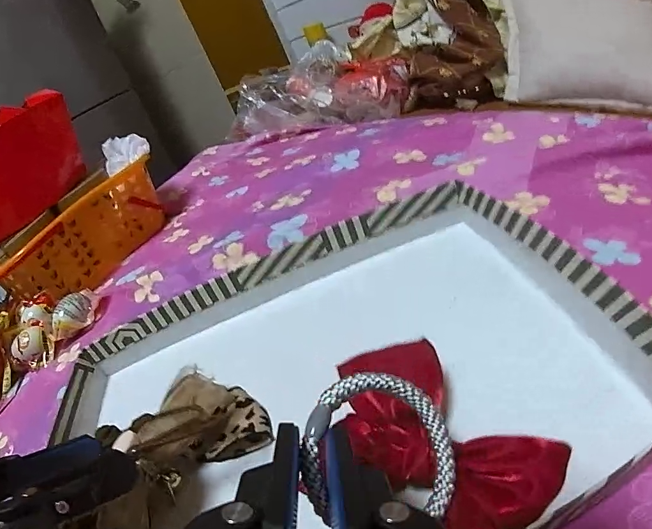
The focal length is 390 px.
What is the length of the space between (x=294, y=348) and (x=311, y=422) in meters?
0.125

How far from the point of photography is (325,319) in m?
0.253

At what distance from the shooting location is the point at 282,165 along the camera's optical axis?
24.55 inches

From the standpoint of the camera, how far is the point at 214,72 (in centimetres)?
136.5

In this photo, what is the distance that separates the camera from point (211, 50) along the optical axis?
1277 millimetres

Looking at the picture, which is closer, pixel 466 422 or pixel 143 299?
pixel 466 422

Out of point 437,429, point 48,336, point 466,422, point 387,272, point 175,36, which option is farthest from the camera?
point 175,36

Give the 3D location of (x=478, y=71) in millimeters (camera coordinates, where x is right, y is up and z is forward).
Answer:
(315, 415, 703)

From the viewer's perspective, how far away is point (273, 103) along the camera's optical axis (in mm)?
855

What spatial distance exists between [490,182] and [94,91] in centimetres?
136.0

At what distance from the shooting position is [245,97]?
2.715 feet

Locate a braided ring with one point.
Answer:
[426,416]

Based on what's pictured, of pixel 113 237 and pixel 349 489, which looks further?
pixel 113 237

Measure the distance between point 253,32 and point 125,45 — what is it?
2.543 ft

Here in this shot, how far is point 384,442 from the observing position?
0.140 m

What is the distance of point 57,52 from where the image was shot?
0.979 meters

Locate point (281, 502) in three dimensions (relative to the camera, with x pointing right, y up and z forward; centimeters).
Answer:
(-1.0, -5.3, 7.5)

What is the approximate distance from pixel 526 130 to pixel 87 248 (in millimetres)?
617
